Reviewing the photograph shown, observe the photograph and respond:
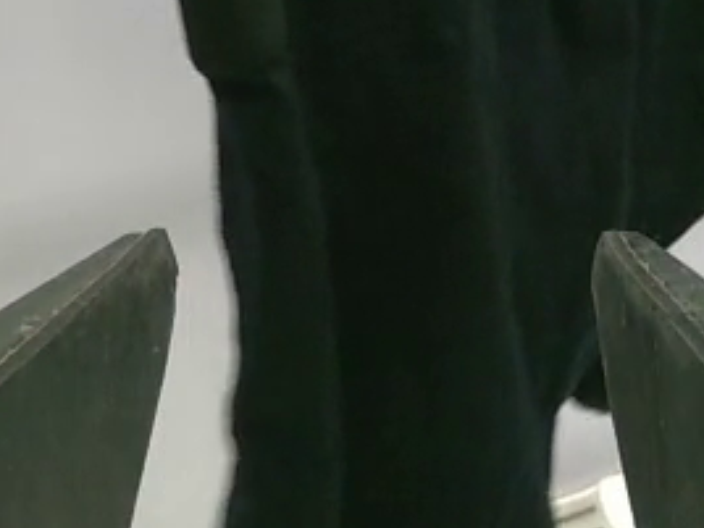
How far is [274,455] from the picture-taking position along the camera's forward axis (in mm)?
226

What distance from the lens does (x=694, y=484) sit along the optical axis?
10.0 cm

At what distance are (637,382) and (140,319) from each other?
6.3cm

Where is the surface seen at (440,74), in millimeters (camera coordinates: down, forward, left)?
(-45, 239, -21)

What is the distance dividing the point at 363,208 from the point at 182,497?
38.4cm

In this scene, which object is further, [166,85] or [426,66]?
[166,85]

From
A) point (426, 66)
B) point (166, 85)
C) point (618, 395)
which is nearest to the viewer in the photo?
point (618, 395)

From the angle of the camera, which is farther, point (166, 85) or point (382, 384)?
point (166, 85)

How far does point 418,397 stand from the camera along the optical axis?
260 millimetres

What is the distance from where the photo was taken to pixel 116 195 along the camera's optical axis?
1.682 ft

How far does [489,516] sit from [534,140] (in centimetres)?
10.1

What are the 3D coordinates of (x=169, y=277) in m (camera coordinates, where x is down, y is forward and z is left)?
(0.002, 0.156, 0.027)

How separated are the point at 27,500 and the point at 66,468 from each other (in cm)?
1.0

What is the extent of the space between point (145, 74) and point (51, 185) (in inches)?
2.72

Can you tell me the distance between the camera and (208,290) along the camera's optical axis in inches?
21.63

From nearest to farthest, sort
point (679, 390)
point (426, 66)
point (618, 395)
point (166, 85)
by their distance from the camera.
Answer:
point (679, 390) < point (618, 395) < point (426, 66) < point (166, 85)

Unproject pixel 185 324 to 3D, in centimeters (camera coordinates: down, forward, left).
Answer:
(3.0, 55.2, 8.6)

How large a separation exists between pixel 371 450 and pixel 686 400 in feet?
0.55

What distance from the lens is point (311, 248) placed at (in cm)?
21.6

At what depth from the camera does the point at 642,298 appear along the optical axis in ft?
0.40

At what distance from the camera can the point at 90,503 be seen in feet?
0.39

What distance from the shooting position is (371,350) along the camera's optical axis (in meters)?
0.26

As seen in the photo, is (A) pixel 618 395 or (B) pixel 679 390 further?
(A) pixel 618 395
